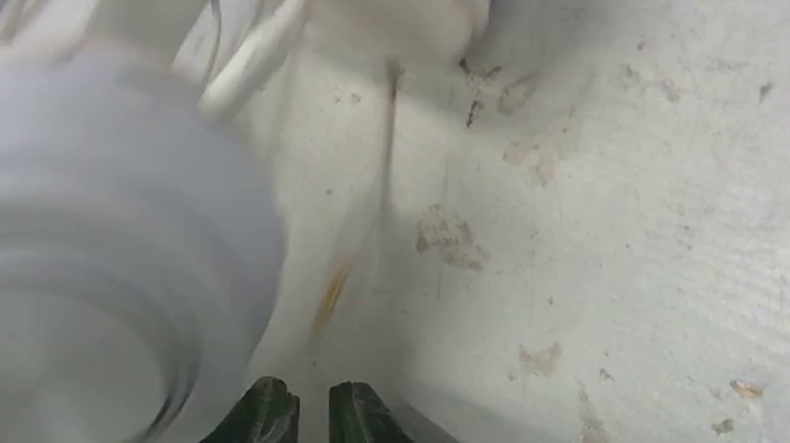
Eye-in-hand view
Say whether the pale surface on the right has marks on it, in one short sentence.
Yes, the pale surface has marks on it.

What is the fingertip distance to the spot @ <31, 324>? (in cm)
6.1

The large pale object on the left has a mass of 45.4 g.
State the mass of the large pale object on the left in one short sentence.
Its mass is 45.4 g.

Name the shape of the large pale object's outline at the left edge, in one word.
Round

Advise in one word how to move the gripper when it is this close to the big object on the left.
Slowly

